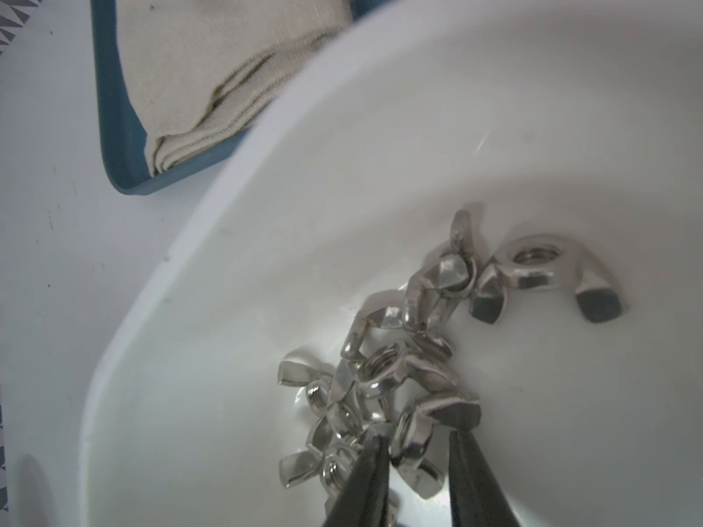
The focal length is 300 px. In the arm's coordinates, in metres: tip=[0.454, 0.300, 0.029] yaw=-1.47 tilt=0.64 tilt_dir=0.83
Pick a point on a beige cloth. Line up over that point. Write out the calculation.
Beige cloth: pixel (210, 55)
Going straight down, the gripper lands at: (405, 442)
Offset right in the image ≈ -0.078 m
Offset up in the image ≈ 0.129 m
Image right, in the arm's axes = (cos(yaw), sin(yaw)) = (cos(-1.47), sin(-1.47)) = (0.101, -0.995)
Image up, in the arm's axes = (-sin(yaw), cos(yaw)) = (0.995, 0.101)
Move = offset right * image right + offset up * image up = -0.078 * (0.101, -0.995) + 0.129 * (0.995, 0.101) = (0.120, 0.091) m
Goal = tip + move = (0.454, 0.300) + (0.120, 0.091) = (0.574, 0.391) m
Distance to move = sqrt(0.120^2 + 0.091^2) = 0.151 m
Lined up already (within 0.02 m)? 0.151 >= 0.02, so no
